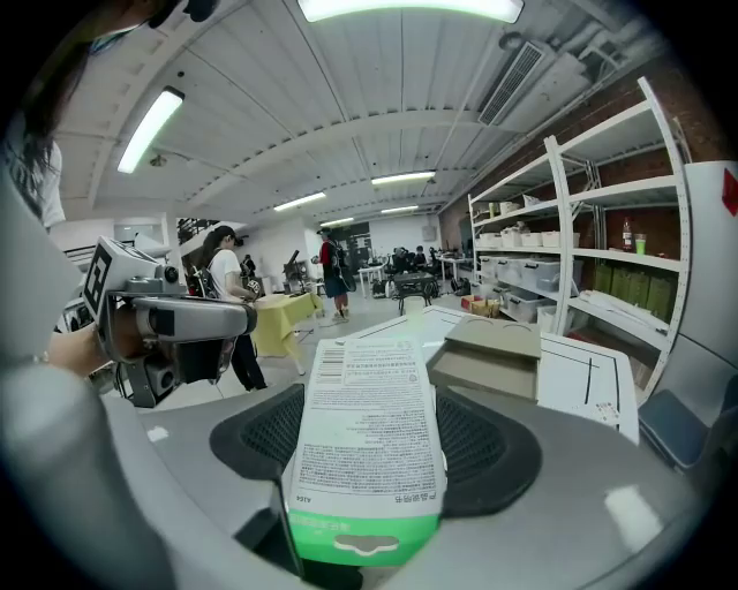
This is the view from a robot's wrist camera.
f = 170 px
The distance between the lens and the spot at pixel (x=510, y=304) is 181 cm.
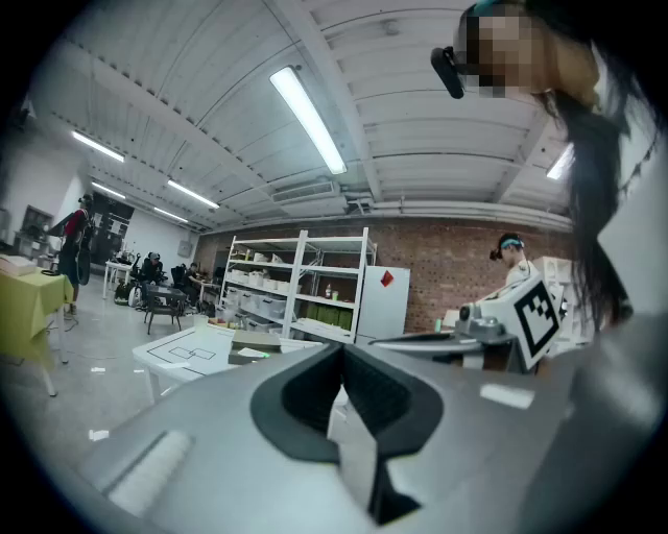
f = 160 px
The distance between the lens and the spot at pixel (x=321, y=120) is 109 cm.
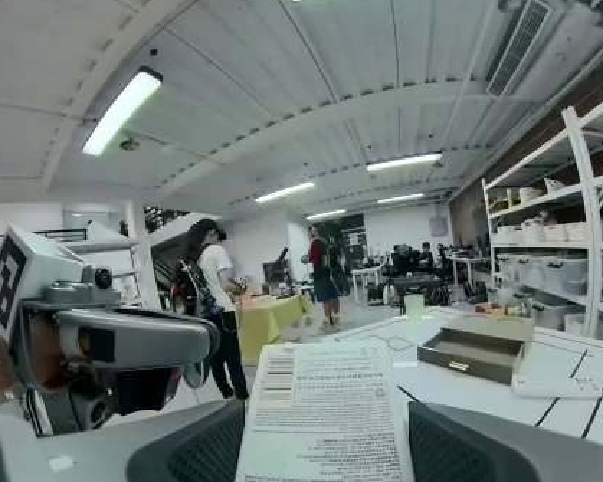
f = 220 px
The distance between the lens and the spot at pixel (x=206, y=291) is 141 cm.
